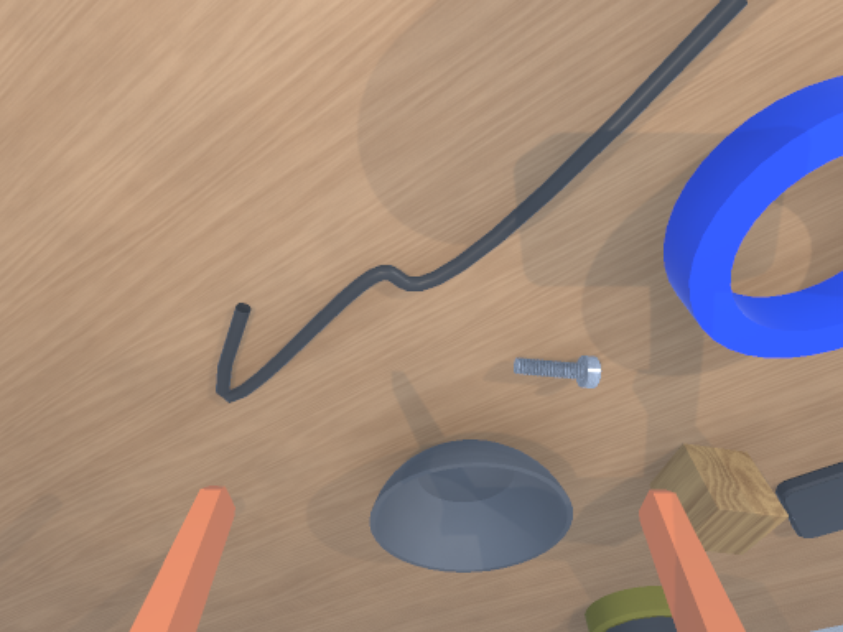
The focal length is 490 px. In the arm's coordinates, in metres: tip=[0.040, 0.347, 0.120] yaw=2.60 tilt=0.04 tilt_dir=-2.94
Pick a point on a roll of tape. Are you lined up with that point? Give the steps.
Roll of tape: at (731, 209)
Where the gripper would land: (426, 250)
Offset right in the image ≈ 0.103 m
Offset up in the image ≈ 0.027 m
Image right, in the arm's axes = (cos(yaw), sin(yaw)) = (cos(2.60), sin(2.60)) = (-0.857, 0.516)
Image up, in the arm's axes = (-sin(yaw), cos(yaw)) = (-0.516, -0.857)
Move = offset right * image right + offset up * image up = 0.103 * (-0.857, 0.516) + 0.027 * (-0.516, -0.857) = (-0.102, 0.030) m
New position = tip + move = (0.040, 0.347) + (-0.102, 0.030) = (-0.062, 0.377) m
Distance to move = sqrt((-0.102)^2 + 0.030^2) = 0.106 m
Lined up (within 0.02 m)? 0.106 >= 0.02, so no
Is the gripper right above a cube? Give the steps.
Cube: at (721, 497)
Where the gripper would land: (426, 250)
Offset right in the image ≈ 0.150 m
Offset up in the image ≈ -0.129 m
Image right, in the arm's axes = (cos(yaw), sin(yaw)) = (cos(2.60), sin(2.60)) = (-0.857, 0.516)
Image up, in the arm's axes = (-sin(yaw), cos(yaw)) = (-0.516, -0.857)
Move = offset right * image right + offset up * image up = 0.150 * (-0.857, 0.516) + (-0.129) * (-0.516, -0.857) = (-0.062, 0.188) m
New position = tip + move = (0.040, 0.347) + (-0.062, 0.188) = (-0.022, 0.535) m
Distance to move = sqrt((-0.062)^2 + 0.188^2) = 0.198 m
Lined up (within 0.02 m)? 0.198 >= 0.02, so no
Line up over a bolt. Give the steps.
Bolt: at (567, 369)
Where the gripper would land: (426, 250)
Offset right in the image ≈ 0.065 m
Offset up in the image ≈ -0.059 m
Image right, in the arm's axes = (cos(yaw), sin(yaw)) = (cos(2.60), sin(2.60)) = (-0.857, 0.516)
Image up, in the arm's axes = (-sin(yaw), cos(yaw)) = (-0.516, -0.857)
Move = offset right * image right + offset up * image up = 0.065 * (-0.857, 0.516) + (-0.059) * (-0.516, -0.857) = (-0.025, 0.084) m
New position = tip + move = (0.040, 0.347) + (-0.025, 0.084) = (0.015, 0.431) m
Distance to move = sqrt((-0.025)^2 + 0.084^2) = 0.088 m
Lined up to begin with (within 0.02 m)? 0.088 >= 0.02, so no
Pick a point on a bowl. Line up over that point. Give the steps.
Bowl: at (470, 509)
Where the gripper would land: (426, 250)
Offset right in the image ≈ 0.025 m
Offset up in the image ≈ -0.181 m
Image right, in the arm's axes = (cos(yaw), sin(yaw)) = (cos(2.60), sin(2.60)) = (-0.857, 0.516)
Image up, in the arm's axes = (-sin(yaw), cos(yaw)) = (-0.516, -0.857)
Move = offset right * image right + offset up * image up = 0.025 * (-0.857, 0.516) + (-0.181) * (-0.516, -0.857) = (0.072, 0.168) m
New position = tip + move = (0.040, 0.347) + (0.072, 0.168) = (0.112, 0.515) m
Distance to move = sqrt(0.072^2 + 0.168^2) = 0.183 m
Lined up to begin with (within 0.02 m)? 0.183 >= 0.02, so no
